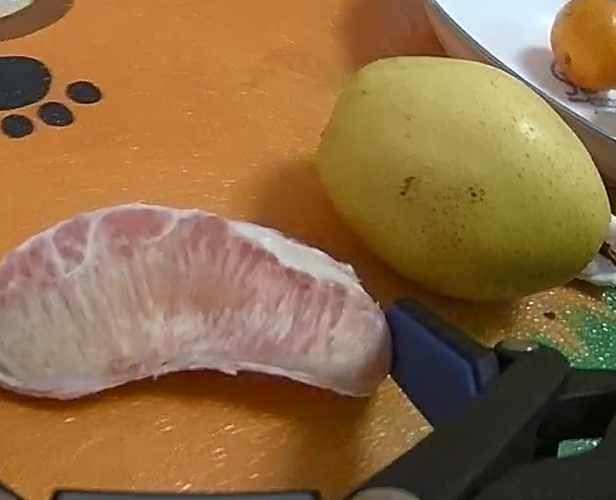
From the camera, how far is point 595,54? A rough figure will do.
The depth is 26 cm.
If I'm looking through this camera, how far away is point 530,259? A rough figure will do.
Close to 16 cm.
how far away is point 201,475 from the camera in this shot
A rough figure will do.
15 cm from the camera.
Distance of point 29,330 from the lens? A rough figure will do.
Close to 13 cm.
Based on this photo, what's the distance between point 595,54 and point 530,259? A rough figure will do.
Somewhere around 14 cm.
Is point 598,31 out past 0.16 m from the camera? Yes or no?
Yes.
